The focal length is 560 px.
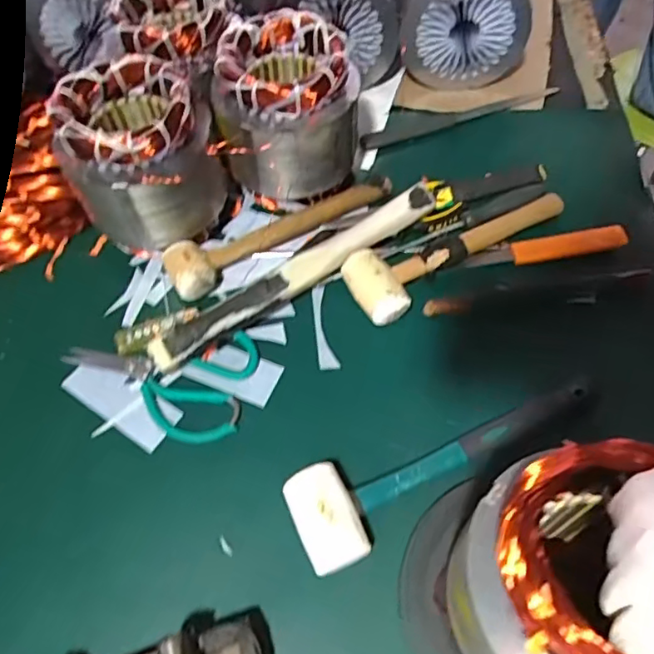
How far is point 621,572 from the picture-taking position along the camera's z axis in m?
0.271

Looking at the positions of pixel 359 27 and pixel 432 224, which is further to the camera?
pixel 359 27

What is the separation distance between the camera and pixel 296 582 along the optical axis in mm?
455

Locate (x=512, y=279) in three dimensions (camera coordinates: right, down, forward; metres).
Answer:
(0.192, -0.049, 0.584)

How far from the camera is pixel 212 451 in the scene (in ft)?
1.662

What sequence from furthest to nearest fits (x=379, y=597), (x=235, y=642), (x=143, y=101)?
(x=143, y=101)
(x=379, y=597)
(x=235, y=642)

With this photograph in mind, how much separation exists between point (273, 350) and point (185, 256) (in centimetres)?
13.0

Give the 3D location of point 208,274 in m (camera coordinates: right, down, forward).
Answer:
(-0.120, -0.053, 0.569)

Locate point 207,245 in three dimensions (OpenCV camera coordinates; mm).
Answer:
(-134, -92, 634)

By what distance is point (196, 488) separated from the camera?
0.493m

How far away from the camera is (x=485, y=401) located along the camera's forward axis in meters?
0.522

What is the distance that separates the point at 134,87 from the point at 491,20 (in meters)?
0.430

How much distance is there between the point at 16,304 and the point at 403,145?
1.569ft

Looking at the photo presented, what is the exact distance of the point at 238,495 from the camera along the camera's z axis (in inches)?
19.20

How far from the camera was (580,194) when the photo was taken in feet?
2.097

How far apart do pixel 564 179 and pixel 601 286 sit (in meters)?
0.157

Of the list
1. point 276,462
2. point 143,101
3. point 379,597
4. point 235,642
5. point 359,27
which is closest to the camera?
point 235,642

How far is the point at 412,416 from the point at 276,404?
0.128 metres

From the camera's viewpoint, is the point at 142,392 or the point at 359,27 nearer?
the point at 142,392

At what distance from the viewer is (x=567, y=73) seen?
2.526ft

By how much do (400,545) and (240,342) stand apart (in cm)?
24.2

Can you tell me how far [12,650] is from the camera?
0.434 m
